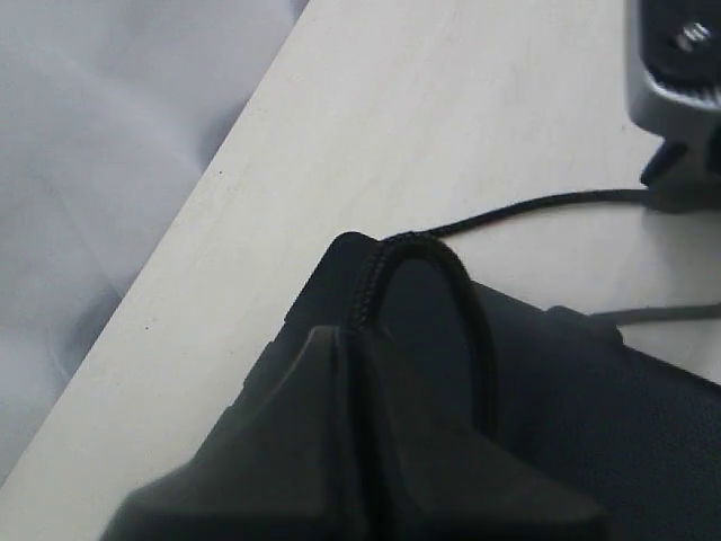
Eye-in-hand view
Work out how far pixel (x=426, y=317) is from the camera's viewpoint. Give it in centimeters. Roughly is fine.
25 centimeters
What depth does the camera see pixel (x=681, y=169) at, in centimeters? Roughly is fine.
26 centimeters
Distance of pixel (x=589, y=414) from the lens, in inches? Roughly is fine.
8 inches
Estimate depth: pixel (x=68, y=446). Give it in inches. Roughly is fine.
16 inches
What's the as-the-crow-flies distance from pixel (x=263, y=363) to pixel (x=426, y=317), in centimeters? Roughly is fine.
9 centimeters
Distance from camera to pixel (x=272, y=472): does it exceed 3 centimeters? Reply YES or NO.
YES
